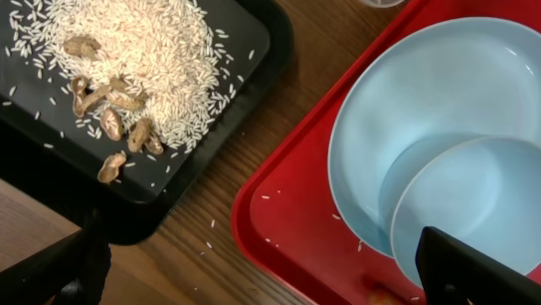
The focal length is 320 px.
Q1. i want the light blue bowl at (488, 191) where the light blue plate at (475, 77) is. how far left/right, up/down and forward/back in camera terms?
A1. 2.5cm to the left, 8.9cm up, 2.1cm back

Q2. To be placed on the light blue plate at (475, 77), does the brown food scrap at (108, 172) have to go down or up in the frame?
A2. up

Q3. Imagine someone sliding the brown food scrap over to the light blue bowl at (488, 191). Right or left, in the image?
A3. right

Q4. After a forward step of 6.4cm, would the gripper's fingertips sit short of the brown food scrap? Reply YES or NO.
A4. YES

